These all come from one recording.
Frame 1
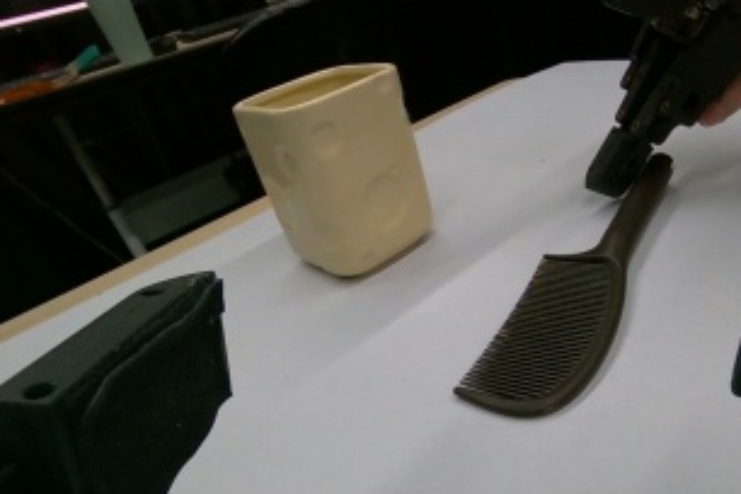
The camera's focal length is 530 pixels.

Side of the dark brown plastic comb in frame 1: right.
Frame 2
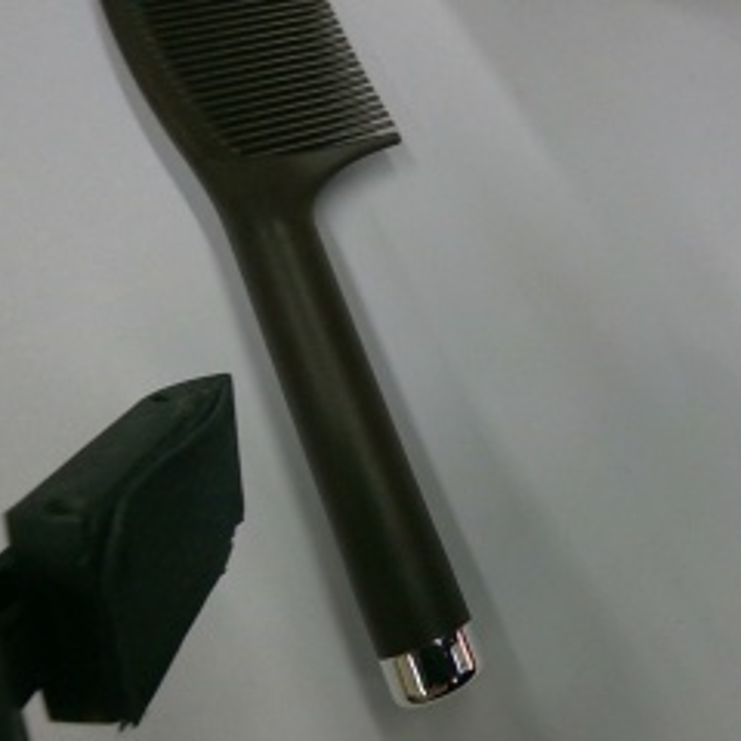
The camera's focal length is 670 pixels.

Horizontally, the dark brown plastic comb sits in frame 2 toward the left.
